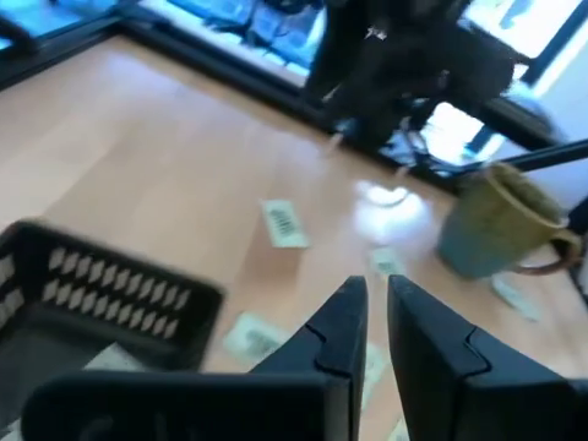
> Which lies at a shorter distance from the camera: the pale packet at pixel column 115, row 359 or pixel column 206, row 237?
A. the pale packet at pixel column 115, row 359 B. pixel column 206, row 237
A
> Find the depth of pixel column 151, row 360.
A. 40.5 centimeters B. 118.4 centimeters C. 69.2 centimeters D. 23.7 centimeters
D
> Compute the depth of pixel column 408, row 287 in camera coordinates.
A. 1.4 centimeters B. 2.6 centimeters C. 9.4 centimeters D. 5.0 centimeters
C
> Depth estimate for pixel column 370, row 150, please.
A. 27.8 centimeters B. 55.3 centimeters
B
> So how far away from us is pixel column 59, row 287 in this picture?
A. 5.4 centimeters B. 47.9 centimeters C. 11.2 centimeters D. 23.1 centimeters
D
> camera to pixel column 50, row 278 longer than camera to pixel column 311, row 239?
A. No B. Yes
A
